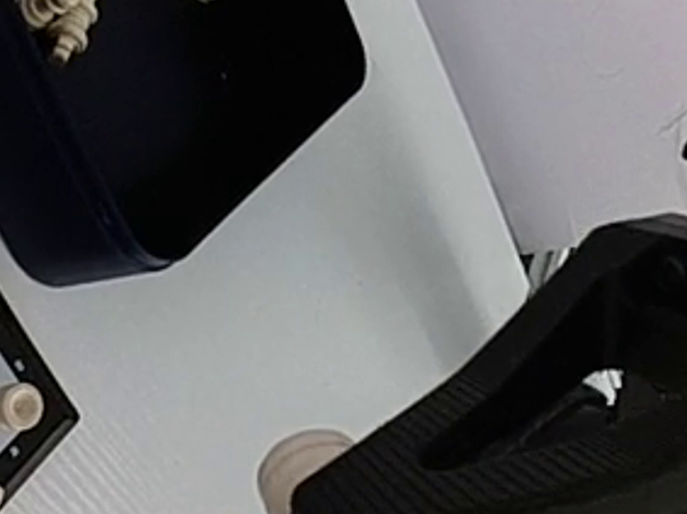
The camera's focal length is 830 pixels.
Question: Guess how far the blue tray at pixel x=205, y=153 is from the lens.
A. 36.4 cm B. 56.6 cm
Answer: A

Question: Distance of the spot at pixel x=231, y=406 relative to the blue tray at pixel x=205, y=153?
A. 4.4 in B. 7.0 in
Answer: A

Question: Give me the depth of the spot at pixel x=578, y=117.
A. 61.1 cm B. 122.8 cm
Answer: A

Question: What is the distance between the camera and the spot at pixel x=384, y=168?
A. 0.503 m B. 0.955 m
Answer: A

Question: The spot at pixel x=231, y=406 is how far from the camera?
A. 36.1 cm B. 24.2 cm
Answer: A

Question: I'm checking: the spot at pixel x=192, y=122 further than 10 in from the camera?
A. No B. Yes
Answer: B

